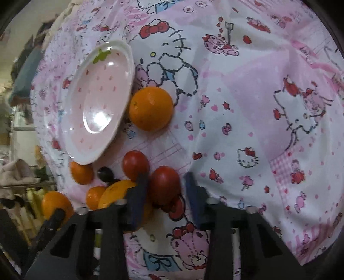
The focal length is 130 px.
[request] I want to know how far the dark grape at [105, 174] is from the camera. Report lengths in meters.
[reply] I'd say 0.163 meters.
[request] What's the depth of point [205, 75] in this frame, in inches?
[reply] Somewhere near 4.4 inches.
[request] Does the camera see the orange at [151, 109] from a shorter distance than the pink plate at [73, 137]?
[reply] yes
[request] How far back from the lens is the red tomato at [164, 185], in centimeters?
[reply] I'd say 11.0 centimeters.
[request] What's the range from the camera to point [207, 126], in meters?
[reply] The depth is 0.105 meters.
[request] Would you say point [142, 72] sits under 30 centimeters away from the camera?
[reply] yes
